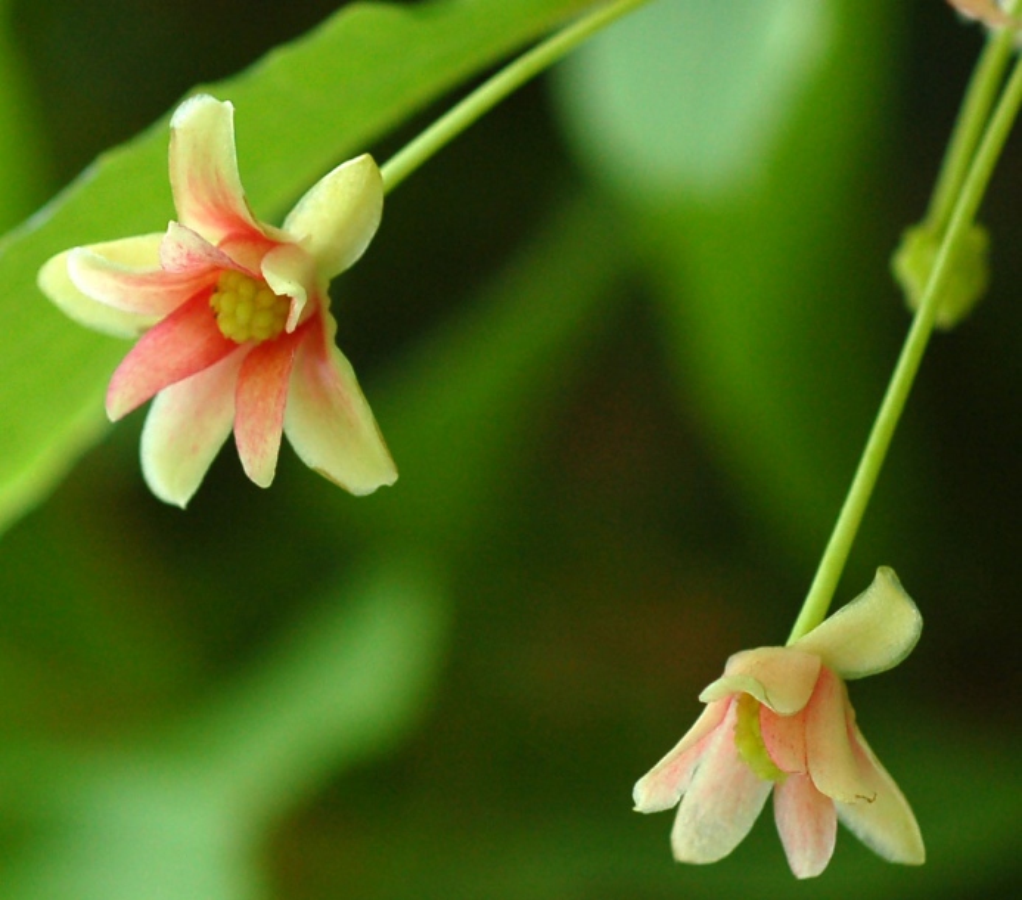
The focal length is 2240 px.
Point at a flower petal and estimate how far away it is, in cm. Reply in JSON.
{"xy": [334, 416], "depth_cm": 8.4}
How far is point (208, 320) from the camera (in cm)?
8.9
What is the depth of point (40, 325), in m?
0.099
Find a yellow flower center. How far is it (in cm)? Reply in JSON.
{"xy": [754, 741], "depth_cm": 8.8}
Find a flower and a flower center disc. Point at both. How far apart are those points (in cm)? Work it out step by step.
Flower: pixel (233, 319), depth ≈ 8.9 cm
Flower center disc: pixel (248, 309), depth ≈ 9.0 cm
Offset across the image ≈ 0.1 cm
Depth offset = 9.0 - 8.9 = 0.1 cm
Straight-line distance = sqrt(offset across the image^2 + depth offset^2) = sqrt(0.1^2 + 0.1^2) = 0.1 cm
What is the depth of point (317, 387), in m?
0.086
